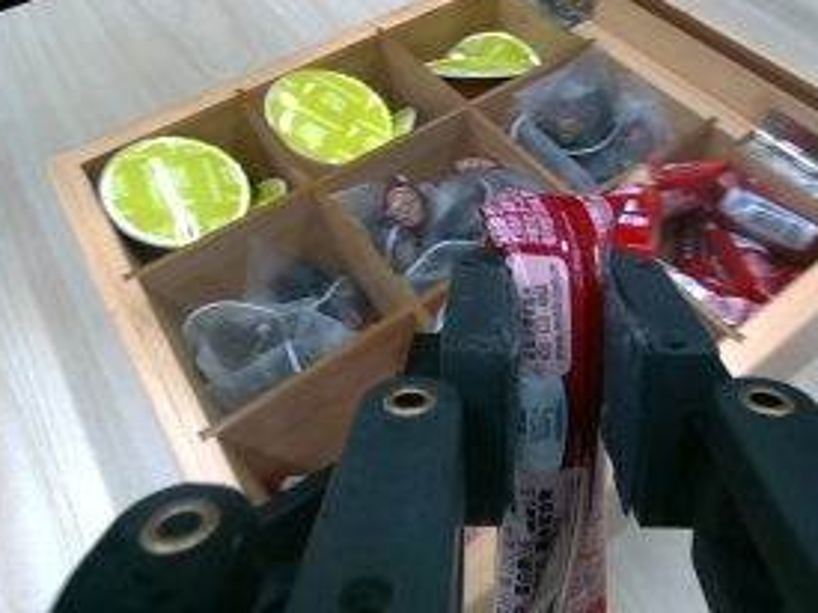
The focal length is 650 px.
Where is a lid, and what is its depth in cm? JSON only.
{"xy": [174, 188], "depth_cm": 25.1}
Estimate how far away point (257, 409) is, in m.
0.18
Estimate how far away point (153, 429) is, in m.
0.26
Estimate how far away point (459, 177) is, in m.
0.25
